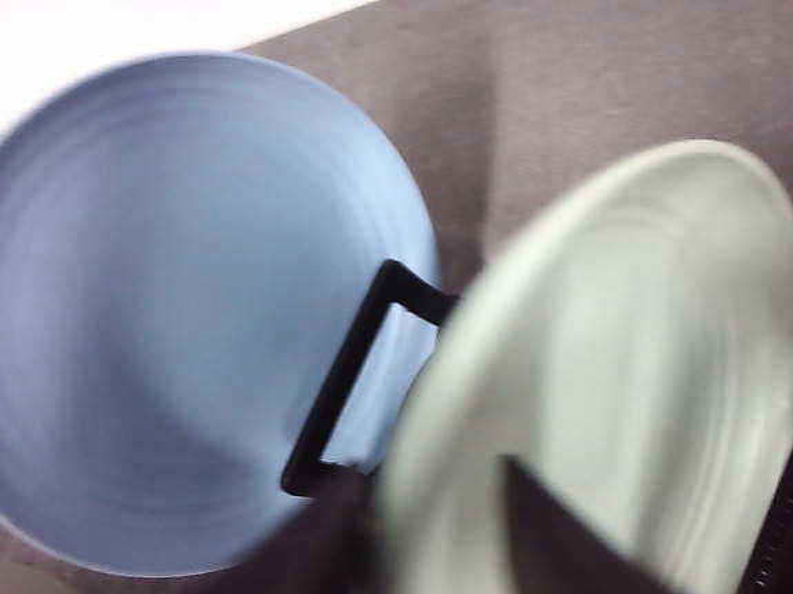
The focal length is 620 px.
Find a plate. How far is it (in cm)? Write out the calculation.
Position in the image: (193, 214)
Edge pixels: (206, 52), (209, 569)
Size in the image = √((209 - 206)² + (569 - 52)²) = 517 px
Physical size ≈ 19.8 cm
Distance = focal length · physical size / size in the image = 620 · 19.8 / 517 = 23.7 cm
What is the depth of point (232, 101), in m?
0.227
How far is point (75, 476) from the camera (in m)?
0.225
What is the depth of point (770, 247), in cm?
18.9
